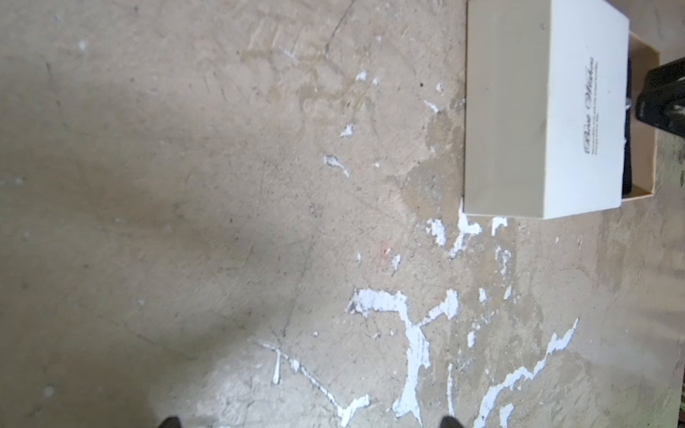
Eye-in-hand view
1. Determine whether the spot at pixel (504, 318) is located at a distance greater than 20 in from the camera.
No
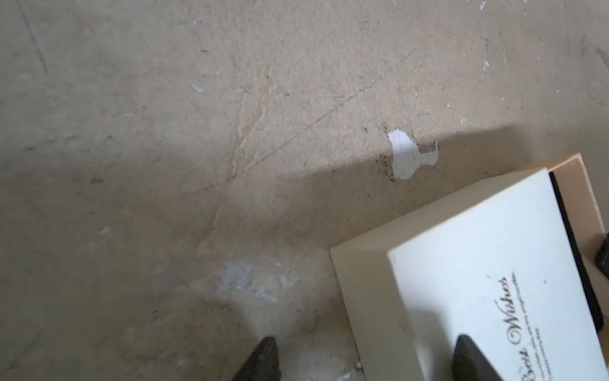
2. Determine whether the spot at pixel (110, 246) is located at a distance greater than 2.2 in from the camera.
Yes
